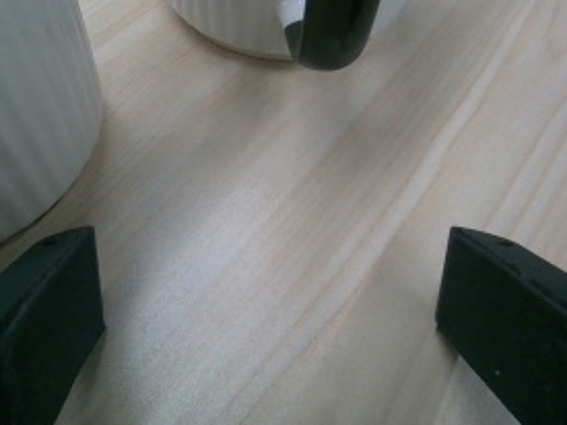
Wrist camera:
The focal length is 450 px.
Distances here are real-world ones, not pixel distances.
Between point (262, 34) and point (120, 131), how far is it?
0.050 m

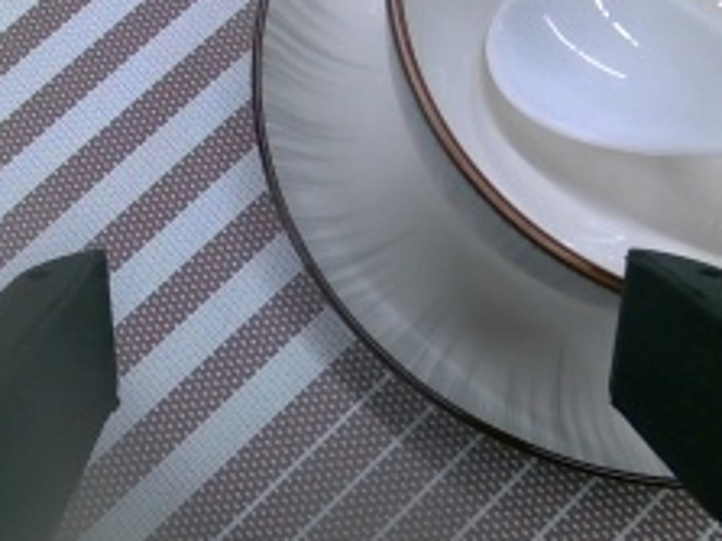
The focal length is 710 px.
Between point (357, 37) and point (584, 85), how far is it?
0.060 m

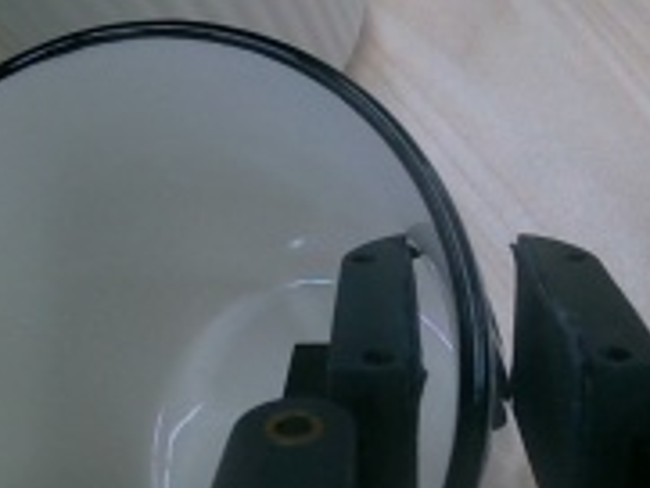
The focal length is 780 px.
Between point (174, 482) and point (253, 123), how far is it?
0.098 m

